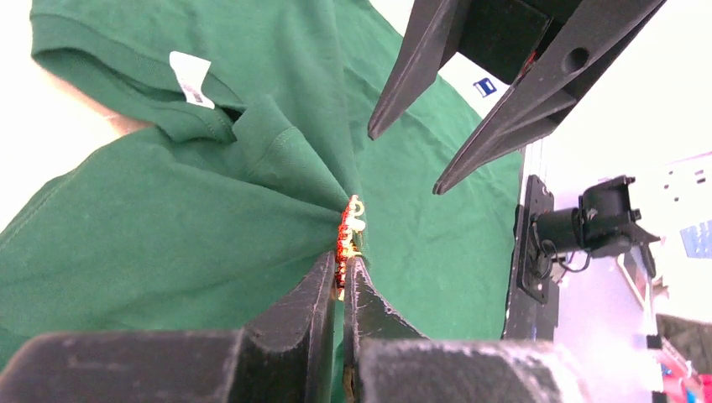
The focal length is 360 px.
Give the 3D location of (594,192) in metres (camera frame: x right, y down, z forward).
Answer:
(0.308, -0.014, 0.475)

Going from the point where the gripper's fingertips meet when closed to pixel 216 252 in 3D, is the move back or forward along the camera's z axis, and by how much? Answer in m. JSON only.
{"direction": "forward", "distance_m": 0.082}

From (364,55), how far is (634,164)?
0.677m

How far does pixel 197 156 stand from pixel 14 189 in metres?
0.096

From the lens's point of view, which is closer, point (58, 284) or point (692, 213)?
point (58, 284)

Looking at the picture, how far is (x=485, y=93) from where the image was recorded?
0.501 metres

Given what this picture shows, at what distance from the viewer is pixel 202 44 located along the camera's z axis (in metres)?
0.275

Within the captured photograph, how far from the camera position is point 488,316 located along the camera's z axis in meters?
0.436

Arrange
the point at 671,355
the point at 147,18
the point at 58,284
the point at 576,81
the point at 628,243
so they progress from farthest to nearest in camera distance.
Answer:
the point at 671,355, the point at 628,243, the point at 147,18, the point at 58,284, the point at 576,81

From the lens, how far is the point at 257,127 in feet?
0.817

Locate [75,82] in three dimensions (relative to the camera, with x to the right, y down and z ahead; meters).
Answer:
(-0.173, -0.073, 0.217)

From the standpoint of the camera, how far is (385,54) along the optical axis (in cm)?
41.9

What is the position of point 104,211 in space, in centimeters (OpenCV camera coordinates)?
(-14.6, 0.5, 20.4)

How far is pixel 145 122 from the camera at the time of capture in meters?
0.239

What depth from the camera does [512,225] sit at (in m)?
0.520

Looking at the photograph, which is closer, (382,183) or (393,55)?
(382,183)

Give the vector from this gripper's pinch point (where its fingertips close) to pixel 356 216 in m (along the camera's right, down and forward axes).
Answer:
(0.005, -0.019, 0.009)

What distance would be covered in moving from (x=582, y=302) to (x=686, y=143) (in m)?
0.372

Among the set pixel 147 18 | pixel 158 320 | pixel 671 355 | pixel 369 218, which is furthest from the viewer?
pixel 671 355

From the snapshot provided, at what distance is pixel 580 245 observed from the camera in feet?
1.597

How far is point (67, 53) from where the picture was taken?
0.219 m

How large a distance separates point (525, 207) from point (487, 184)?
0.306 feet

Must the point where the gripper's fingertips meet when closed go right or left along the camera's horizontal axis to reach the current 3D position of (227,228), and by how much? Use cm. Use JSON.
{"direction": "left", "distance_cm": 7.9}

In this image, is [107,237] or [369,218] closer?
[107,237]

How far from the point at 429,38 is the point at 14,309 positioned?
240 mm

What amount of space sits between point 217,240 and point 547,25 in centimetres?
21.4

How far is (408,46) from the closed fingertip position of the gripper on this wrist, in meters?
0.103
